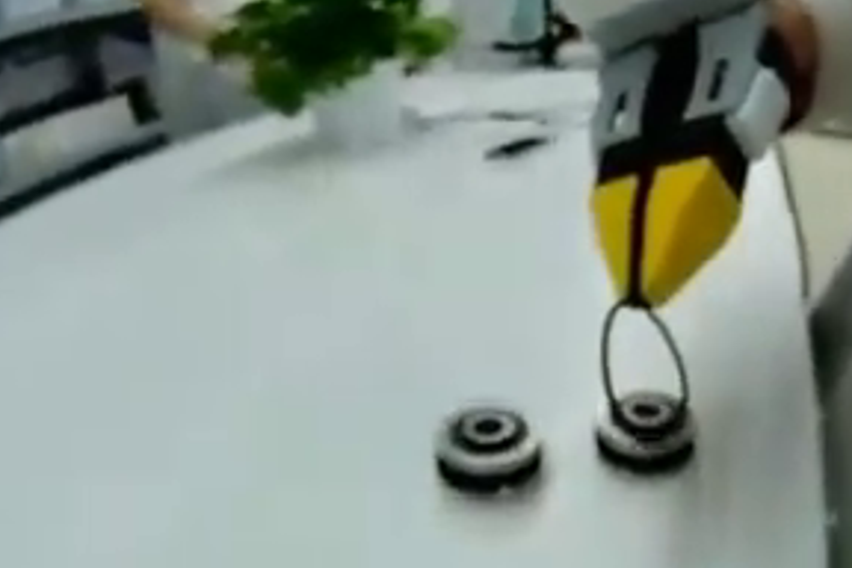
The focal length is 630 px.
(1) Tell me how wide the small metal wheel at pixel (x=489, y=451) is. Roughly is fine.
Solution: Around 4 cm.
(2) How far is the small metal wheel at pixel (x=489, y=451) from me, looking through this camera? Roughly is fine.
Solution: Around 24 cm.
